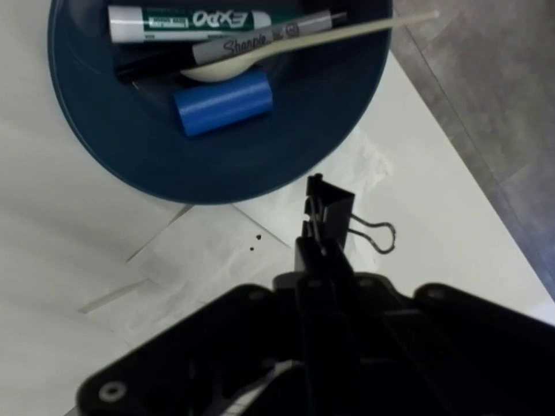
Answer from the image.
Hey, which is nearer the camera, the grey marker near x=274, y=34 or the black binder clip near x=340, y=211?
The black binder clip is closer to the camera.
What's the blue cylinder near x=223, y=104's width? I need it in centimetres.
The blue cylinder near x=223, y=104: about 2.7 centimetres.
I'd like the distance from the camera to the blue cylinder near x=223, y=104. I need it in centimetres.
It's about 27.1 centimetres away.
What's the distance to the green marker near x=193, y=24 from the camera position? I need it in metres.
That's 0.240 metres.
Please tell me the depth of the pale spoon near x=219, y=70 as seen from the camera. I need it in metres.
The depth is 0.252 metres.
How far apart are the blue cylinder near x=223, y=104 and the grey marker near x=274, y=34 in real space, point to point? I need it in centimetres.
I get 5.3 centimetres.
